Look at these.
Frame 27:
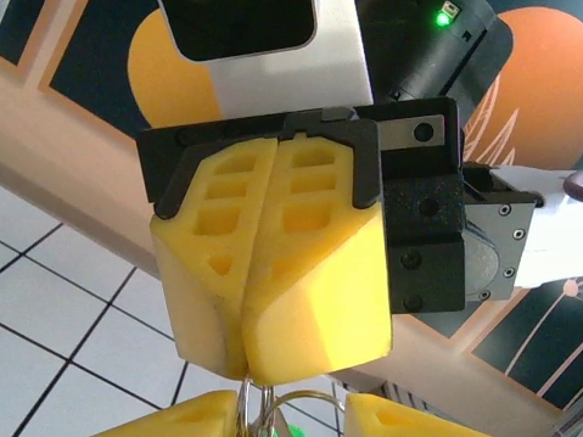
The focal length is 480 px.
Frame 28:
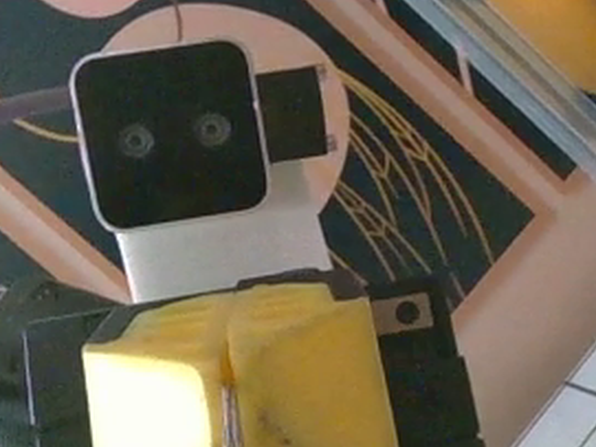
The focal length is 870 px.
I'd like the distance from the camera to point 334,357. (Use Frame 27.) It's 9.1 cm away.
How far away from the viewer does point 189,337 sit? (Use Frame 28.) Point 189,337 sits about 14.9 cm away.
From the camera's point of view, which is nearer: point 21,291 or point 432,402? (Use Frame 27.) Point 21,291 is nearer.
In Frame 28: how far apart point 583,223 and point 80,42 roughly 51.6 cm
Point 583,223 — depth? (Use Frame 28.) Close to 85.5 cm.
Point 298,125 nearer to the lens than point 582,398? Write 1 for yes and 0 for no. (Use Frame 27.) 1
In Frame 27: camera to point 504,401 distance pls It's roughly 75.9 cm from the lens.
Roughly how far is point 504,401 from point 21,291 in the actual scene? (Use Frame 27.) They're about 71.0 cm apart.
